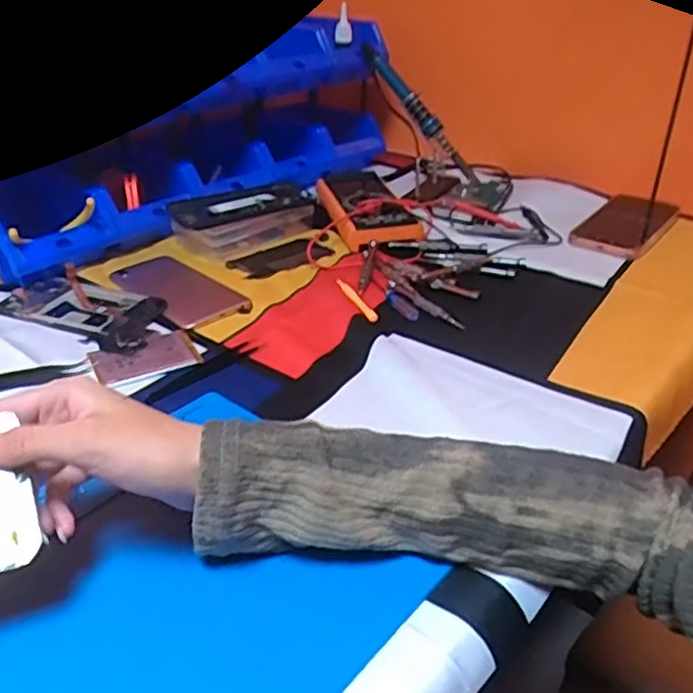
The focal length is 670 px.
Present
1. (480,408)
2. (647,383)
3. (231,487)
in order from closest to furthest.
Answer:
(231,487)
(480,408)
(647,383)

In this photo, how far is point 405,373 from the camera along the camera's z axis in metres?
0.517

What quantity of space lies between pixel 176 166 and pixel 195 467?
1.761 feet

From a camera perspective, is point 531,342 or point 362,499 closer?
point 362,499

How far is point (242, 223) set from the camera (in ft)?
2.518

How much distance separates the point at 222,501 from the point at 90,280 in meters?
0.430

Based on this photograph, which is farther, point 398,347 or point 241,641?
point 398,347

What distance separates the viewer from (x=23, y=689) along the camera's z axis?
0.316m

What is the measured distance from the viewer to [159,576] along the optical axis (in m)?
0.359

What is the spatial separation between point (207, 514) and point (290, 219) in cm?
52.5

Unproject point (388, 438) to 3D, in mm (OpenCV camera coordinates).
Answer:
(22, 48, 347)

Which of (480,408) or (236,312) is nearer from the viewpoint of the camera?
(480,408)

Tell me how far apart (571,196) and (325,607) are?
0.649 meters

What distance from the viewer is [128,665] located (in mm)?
328

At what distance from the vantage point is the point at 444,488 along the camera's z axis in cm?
34.0

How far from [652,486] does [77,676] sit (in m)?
0.303

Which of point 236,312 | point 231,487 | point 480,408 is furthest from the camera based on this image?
point 236,312

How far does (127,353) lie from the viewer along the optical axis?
1.816ft

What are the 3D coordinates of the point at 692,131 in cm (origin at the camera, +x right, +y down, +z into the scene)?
(38.3, -23.8, 74.4)

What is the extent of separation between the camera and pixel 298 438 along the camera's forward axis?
0.333 metres

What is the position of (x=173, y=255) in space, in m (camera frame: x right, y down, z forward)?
(-0.185, -0.097, 0.718)

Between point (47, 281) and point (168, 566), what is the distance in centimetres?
40.8

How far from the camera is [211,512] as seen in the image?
0.325 m
